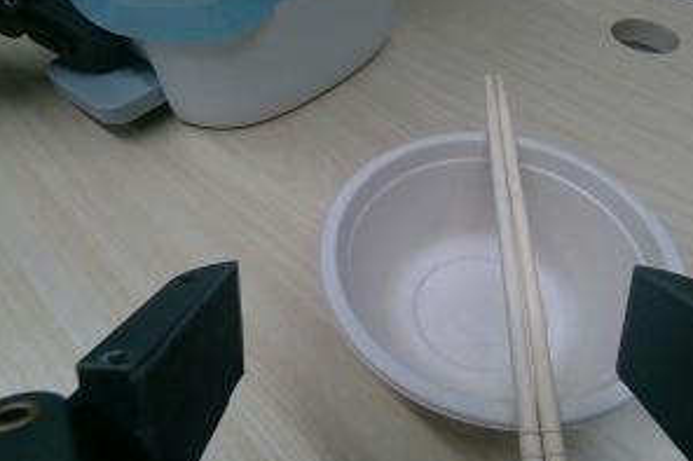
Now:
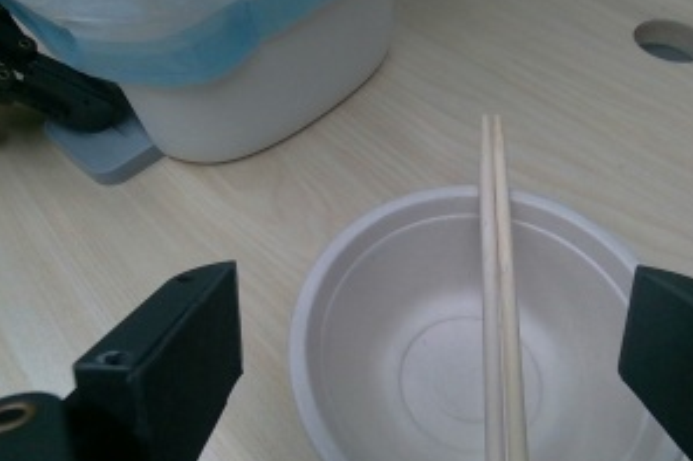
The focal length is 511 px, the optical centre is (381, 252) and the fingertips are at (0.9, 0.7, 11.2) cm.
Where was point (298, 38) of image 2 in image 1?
[312, 6]
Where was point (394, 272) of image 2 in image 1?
[409, 210]
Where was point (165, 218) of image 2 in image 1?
[181, 175]
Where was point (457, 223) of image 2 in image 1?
[467, 166]
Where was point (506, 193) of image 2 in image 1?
[513, 140]
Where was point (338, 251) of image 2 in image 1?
[355, 188]
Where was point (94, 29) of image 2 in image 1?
out of view
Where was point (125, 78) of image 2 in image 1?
[148, 34]
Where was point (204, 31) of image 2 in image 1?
out of view
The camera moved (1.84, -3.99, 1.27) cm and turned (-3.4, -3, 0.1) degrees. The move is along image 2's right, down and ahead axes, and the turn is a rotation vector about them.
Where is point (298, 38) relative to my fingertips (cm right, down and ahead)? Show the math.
Same point in image 1: (312, 6)
Lens distortion: small
With the camera's turn undone = (312, 6) rotated by (3.4, 3, -0.1) degrees = (337, -31)
Parallax in y = -31 − 38 = -69 px
Pixels from centre = -31 − 252 = -283 px
Depth = (focal length × move down − pixels from centre × move ahead) / parallax = (511 × (-3.99) − (-283) × 1.27) / (-69) = (-2038.89 − (-359.41)) / (-69) = -1679.48 / (-69) = 24.3 cm
Right of the camera = (x − centre x) × depth / focal length = (298 − 381) × 24.3 / 511 = -3.9 cm
Down from the camera = (y − centre y) × depth / focal length = (38 − 252) × 24.3 / 511 = -10.2 cm
Offset = (right, down, depth) − fingertips = (-3.9, -10.2, 24.3) − (0.9, 0.7, 11.2) = (-4.8, -10.9, 13.1) cm
Would the fingertips close on that exact spot? no
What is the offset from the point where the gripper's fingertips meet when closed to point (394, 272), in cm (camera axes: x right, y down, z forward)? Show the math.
Same point in image 1: (409, 210)
Lens distortion: small
With the camera's turn undone = (409, 210) rotated by (3.4, 3, -0.1) degrees = (436, 179)
Parallax in y = 179 − 272 = -93 px
Pixels from centre = 179 − 252 = -73 px
Depth = (focal length × move down − pixels from centre × move ahead) / parallax = (511 × (-3.99) − (-73) × 1.27) / (-93) = (-2038.89 − (-92.71)) / (-93) = -1946.18 / (-93) = 20.9 cm
Right of the camera = (x − centre x) × depth / focal length = (394 − 381) × 20.9 / 511 = 0.5 cm
Down from the camera = (y − centre y) × depth / focal length = (272 − 252) × 20.9 / 511 = 0.8 cm
Offset = (right, down, depth) − fingertips = (0.5, 0.8, 20.9) − (0.9, 0.7, 11.2) = (-0.4, 0.1, 9.7) cm
Would the fingertips close on that exact spot? no
